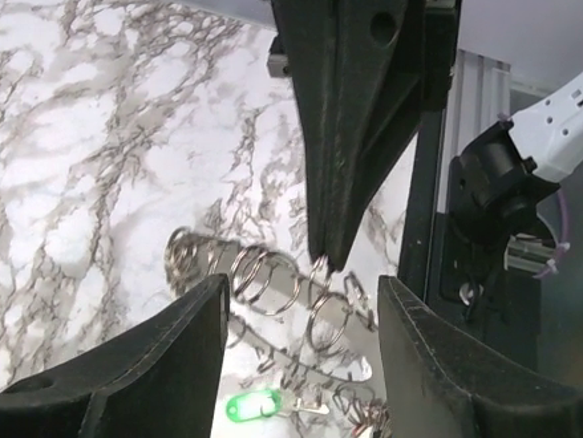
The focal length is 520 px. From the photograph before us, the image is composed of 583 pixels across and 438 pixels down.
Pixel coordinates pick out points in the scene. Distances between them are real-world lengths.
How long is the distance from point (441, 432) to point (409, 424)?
1.14 inches

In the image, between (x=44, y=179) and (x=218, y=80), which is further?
(x=218, y=80)

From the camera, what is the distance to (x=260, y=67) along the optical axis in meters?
0.697

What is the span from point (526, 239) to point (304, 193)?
10.33 inches

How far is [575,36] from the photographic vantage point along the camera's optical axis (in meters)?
0.686

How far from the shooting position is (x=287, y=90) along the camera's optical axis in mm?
680

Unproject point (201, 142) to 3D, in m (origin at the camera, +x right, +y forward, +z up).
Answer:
(-0.105, 0.618, 0.089)

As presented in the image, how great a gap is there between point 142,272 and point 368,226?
0.807 feet

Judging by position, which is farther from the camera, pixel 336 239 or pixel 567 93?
pixel 567 93

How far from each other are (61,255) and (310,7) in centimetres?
44.2

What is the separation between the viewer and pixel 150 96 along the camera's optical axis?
647mm

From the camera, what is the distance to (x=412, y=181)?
2.057 feet

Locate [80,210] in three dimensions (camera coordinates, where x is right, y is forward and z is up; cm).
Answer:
(-21.8, 55.3, 0.9)

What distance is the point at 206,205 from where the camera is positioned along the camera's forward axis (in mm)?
574

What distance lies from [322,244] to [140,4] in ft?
2.195

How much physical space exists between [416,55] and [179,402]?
144 mm

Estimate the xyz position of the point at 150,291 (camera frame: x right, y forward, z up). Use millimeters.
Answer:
(-136, 515, -71)

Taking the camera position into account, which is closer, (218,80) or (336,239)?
(336,239)

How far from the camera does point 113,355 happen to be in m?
0.090

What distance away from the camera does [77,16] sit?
70.3 cm

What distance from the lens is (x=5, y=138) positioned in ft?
1.927

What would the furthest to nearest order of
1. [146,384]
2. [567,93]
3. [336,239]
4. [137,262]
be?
[137,262], [567,93], [336,239], [146,384]

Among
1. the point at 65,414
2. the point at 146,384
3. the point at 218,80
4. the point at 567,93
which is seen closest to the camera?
the point at 65,414
